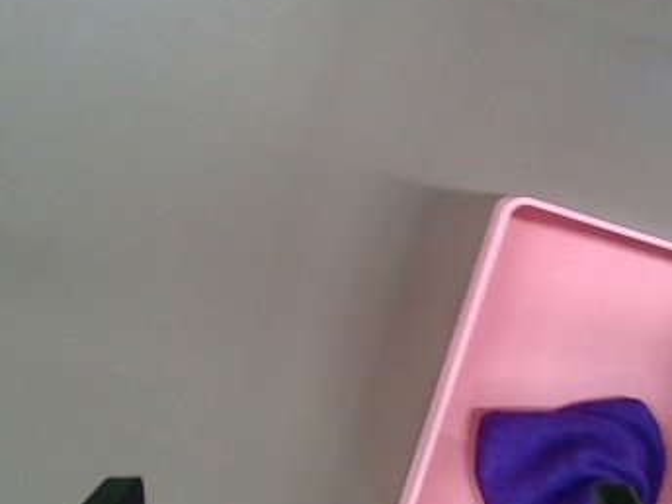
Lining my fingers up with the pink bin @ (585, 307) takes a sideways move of fourteen centimetres to the right.
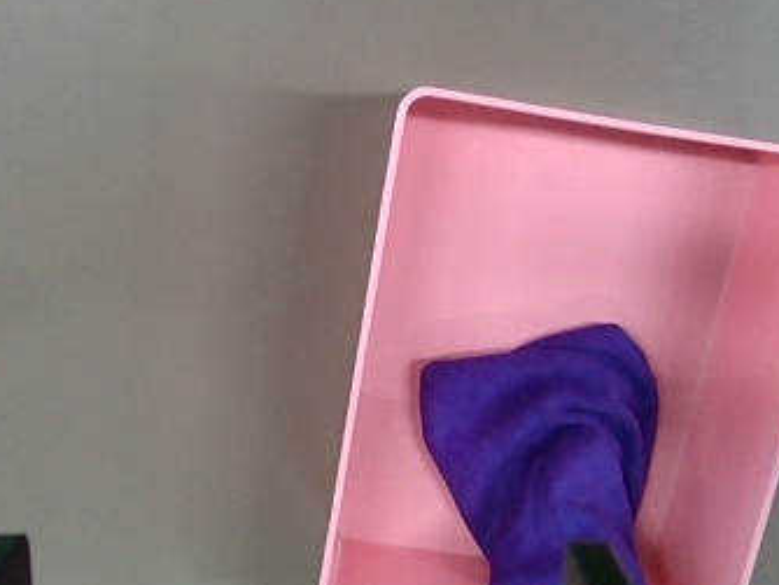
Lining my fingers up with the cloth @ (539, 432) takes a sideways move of twelve centimetres to the right.
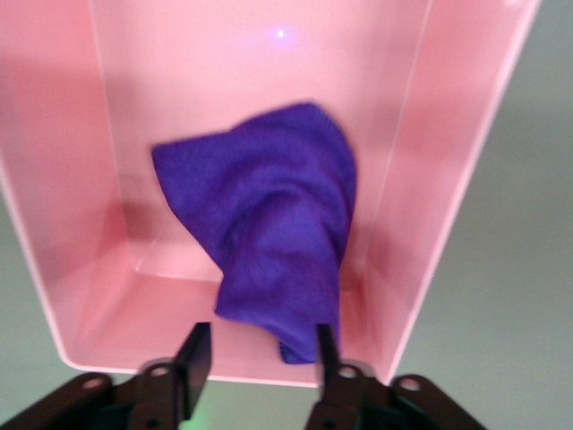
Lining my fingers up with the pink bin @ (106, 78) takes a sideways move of twelve centimetres to the left.
